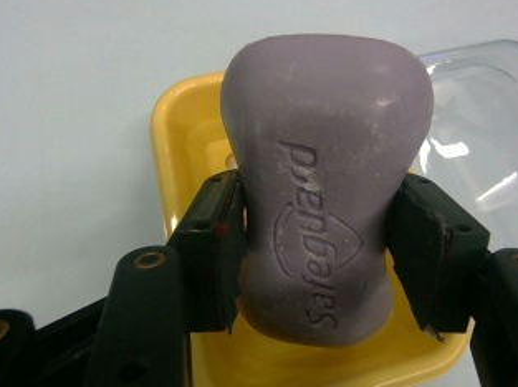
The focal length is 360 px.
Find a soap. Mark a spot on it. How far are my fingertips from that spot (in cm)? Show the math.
Where the fingertips would meet: pixel (313, 212), depth ≈ 11.4 cm
Soap: pixel (328, 95), depth ≈ 7.5 cm
Forward = object depth - fingertip depth = 7.5 - 11.4 = -3.9 cm
Right of the fingertips ≈ 0.0 cm
Down from the fingertips ≈ -2.7 cm
Straight-line distance = √(forward² + right² + down²) = √((-3.9)² + 0.0² + (-2.7)²) = 4.7 cm
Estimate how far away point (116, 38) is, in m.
0.201
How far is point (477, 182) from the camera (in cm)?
17.1
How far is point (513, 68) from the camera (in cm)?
19.8
